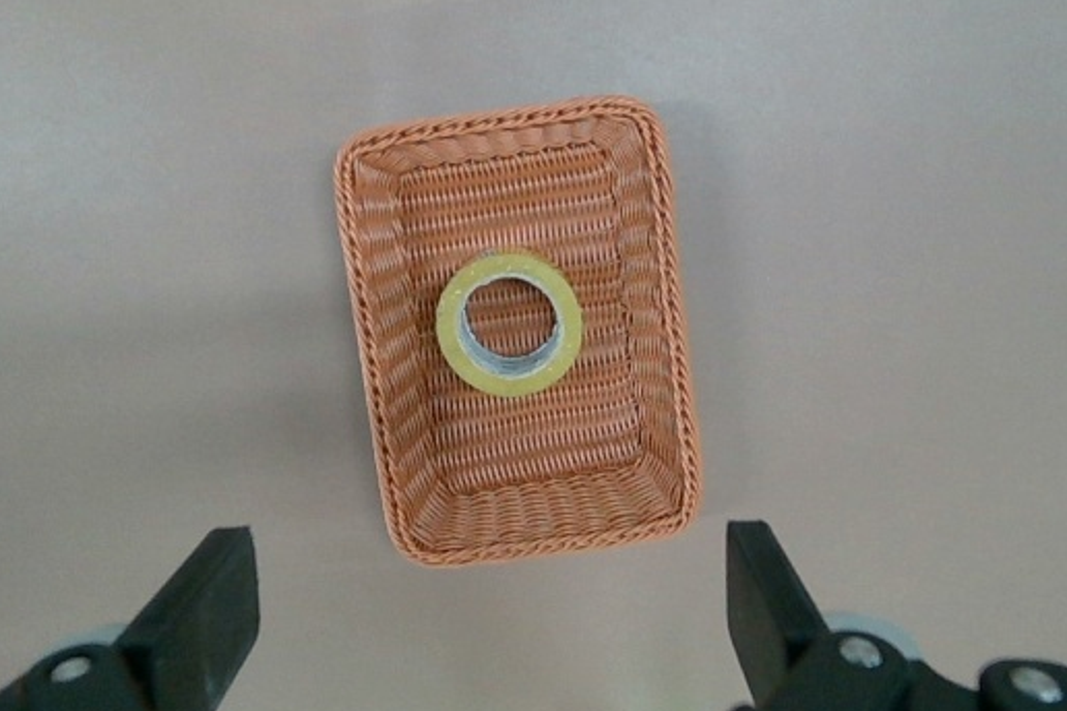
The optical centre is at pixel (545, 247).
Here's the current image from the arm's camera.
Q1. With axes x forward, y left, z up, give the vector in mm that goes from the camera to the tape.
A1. (626, 45, -95)

